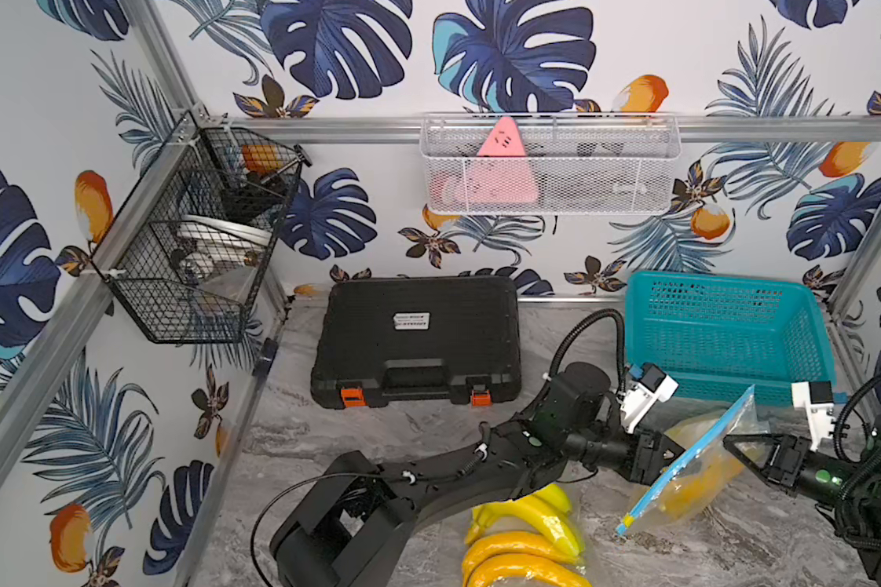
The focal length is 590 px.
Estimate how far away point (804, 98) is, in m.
0.932
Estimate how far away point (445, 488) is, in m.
0.545
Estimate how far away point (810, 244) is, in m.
1.176
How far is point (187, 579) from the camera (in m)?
0.919
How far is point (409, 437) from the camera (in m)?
1.037
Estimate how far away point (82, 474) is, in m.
0.721
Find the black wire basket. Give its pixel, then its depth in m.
(184, 263), 0.855 m
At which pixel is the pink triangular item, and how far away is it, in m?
(502, 166), 0.939 m
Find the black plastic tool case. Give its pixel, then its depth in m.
(421, 339), 1.091 m
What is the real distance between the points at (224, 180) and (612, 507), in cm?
85.4
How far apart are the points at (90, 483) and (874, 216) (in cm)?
132.6
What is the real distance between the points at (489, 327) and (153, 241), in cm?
53.7
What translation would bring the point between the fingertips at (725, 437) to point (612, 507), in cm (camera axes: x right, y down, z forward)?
-12.3, 13.5, 17.8
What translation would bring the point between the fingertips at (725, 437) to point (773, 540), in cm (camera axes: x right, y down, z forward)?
12.3, 17.8, 14.3
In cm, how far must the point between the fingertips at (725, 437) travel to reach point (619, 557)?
26.4
